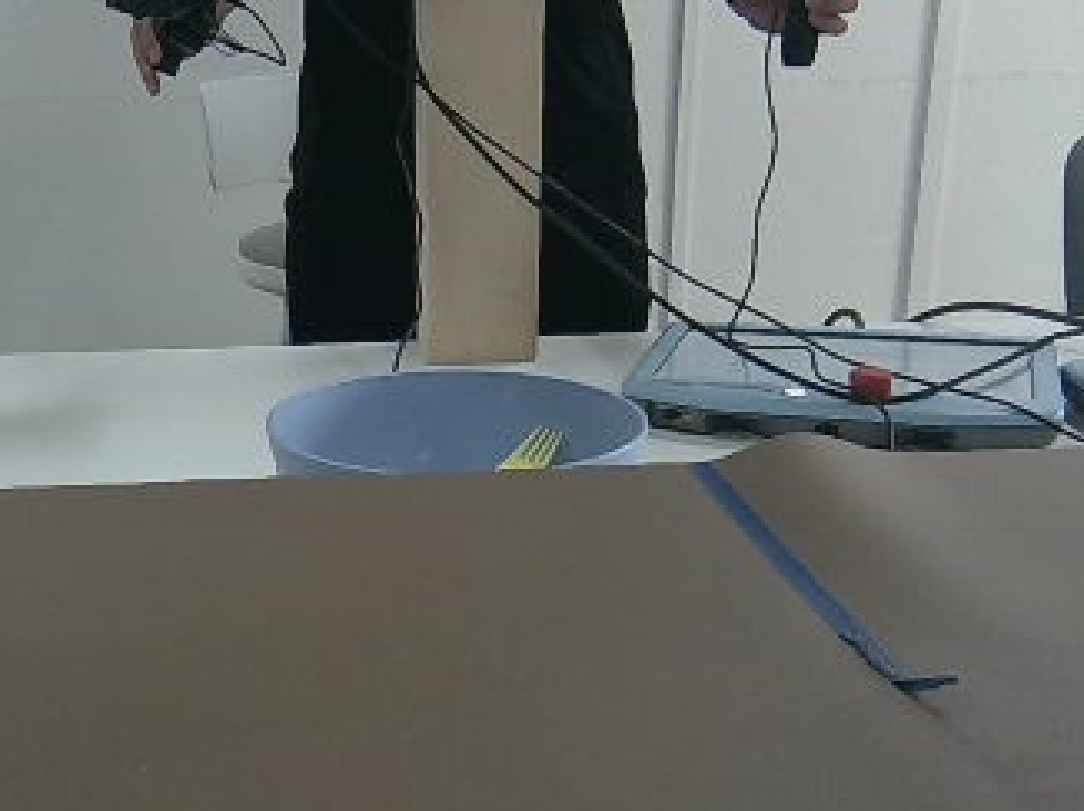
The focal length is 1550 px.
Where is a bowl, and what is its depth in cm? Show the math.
Position in the image: (400, 423)
Edges: (267, 422), (646, 422)
Apparent size = 646 - 267 = 379 px
Physical size ≈ 19.8 cm
Distance from the camera = focal length * physical size / apparent size = 1550 * 19.8 / 379 = 81.0 cm
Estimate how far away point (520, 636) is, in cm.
53.0
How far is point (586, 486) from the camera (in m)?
0.678
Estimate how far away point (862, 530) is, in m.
0.619
